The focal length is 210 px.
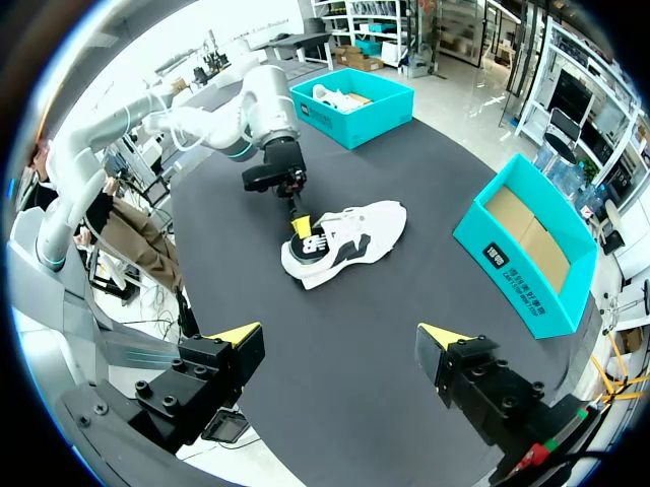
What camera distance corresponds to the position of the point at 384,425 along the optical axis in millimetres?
319

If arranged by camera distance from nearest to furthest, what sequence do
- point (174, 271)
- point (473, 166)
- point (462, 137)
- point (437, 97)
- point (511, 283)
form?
point (511, 283), point (473, 166), point (174, 271), point (462, 137), point (437, 97)

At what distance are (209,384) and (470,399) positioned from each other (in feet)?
0.30

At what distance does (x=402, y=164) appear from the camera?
572 mm

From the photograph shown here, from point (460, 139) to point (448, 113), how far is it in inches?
21.02

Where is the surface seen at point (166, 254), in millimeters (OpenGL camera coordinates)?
(-1396, -37, -1277)

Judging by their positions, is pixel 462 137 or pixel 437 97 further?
pixel 437 97

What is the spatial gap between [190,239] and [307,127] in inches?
23.03

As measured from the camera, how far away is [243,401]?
0.37 metres

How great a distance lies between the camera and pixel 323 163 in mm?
612

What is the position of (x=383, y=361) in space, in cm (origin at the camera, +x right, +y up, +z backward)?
(8.4, -22.4, -37.9)

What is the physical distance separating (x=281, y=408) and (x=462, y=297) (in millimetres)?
464

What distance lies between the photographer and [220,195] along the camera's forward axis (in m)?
0.63

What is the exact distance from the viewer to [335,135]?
0.62m

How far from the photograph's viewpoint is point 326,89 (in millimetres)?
660

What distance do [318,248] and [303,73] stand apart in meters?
1.38

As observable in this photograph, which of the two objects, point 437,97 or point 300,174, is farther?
point 437,97

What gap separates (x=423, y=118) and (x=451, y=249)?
2063 millimetres

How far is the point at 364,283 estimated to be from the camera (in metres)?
0.45

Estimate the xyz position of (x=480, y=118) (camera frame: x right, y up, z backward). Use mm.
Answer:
(1695, 1598, -1811)

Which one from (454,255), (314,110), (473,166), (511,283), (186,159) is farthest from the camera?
(186,159)

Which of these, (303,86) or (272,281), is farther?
(303,86)

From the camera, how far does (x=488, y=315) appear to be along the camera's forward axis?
379mm
